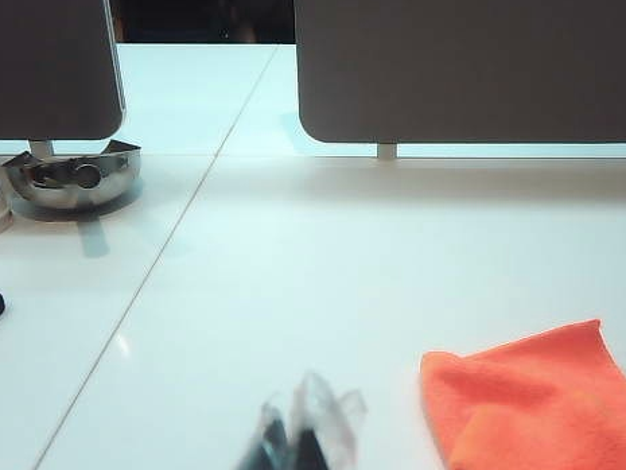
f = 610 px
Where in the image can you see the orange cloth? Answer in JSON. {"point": [566, 430]}
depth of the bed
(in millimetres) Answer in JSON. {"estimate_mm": null}
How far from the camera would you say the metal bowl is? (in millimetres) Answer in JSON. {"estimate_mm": 565}
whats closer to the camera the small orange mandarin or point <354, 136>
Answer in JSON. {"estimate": null}
